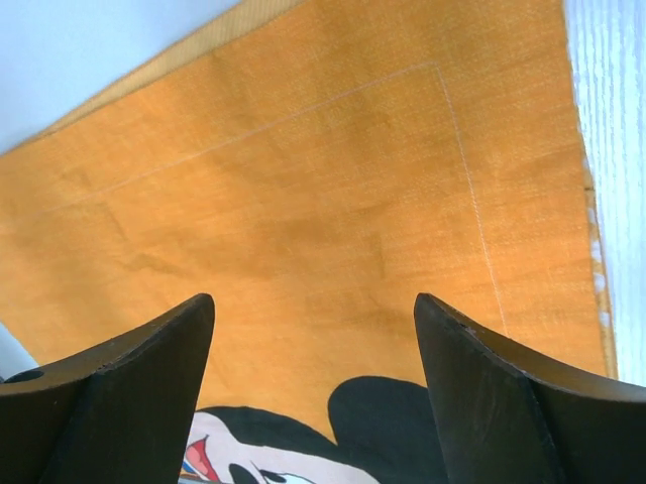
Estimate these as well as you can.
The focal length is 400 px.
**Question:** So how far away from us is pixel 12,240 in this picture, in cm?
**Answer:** 34.6 cm

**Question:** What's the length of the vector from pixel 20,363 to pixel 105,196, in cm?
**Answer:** 35.7 cm

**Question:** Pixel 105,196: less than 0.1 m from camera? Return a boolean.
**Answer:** false

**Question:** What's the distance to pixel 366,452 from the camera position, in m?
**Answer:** 0.334 m

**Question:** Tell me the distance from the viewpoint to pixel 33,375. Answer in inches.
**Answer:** 2.9 in

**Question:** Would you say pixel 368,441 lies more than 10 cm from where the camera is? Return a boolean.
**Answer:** true

